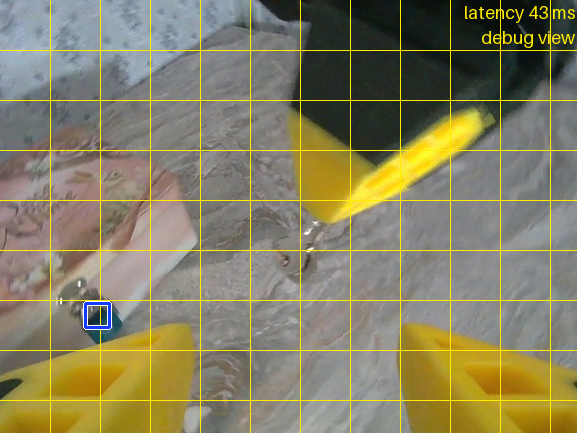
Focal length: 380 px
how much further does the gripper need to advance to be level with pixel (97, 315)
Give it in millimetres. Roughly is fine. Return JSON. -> {"answer_mm": 155}
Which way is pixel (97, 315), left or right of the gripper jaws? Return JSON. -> {"answer": "left"}
